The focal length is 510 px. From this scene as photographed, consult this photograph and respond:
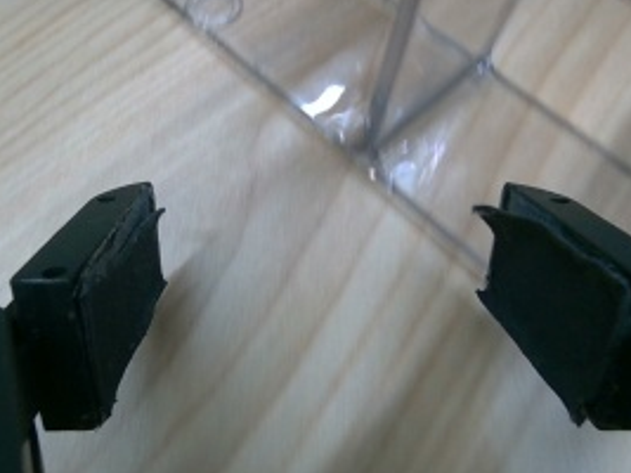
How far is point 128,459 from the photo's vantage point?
0.09 m

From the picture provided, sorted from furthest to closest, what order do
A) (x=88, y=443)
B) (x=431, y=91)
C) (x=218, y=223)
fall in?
(x=431, y=91)
(x=218, y=223)
(x=88, y=443)

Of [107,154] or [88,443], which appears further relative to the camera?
[107,154]

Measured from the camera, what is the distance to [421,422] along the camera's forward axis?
10.0cm

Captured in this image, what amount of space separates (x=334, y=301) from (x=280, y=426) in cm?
2.7

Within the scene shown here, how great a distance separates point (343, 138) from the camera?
0.414ft

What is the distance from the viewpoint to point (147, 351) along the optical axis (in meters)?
0.10

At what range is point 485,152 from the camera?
128mm

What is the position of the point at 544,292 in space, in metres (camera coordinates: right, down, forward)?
(0.034, 0.008, 0.078)

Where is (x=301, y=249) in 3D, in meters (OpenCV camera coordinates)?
(-0.003, 0.003, 0.113)

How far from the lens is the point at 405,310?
0.11 metres

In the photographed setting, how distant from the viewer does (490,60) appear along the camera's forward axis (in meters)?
0.14

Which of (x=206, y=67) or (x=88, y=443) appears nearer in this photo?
(x=88, y=443)

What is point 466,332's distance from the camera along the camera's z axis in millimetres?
108

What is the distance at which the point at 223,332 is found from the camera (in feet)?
0.34

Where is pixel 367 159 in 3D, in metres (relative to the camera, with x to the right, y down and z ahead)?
(0.012, -0.018, 0.124)

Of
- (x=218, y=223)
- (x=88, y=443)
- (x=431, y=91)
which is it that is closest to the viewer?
(x=88, y=443)

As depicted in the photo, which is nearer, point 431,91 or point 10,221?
point 10,221

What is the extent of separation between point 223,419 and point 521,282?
5.9 centimetres

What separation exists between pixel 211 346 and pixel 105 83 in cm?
7.4

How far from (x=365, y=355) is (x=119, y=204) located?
5.6cm

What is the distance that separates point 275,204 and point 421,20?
0.07m

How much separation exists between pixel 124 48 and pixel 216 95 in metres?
0.03
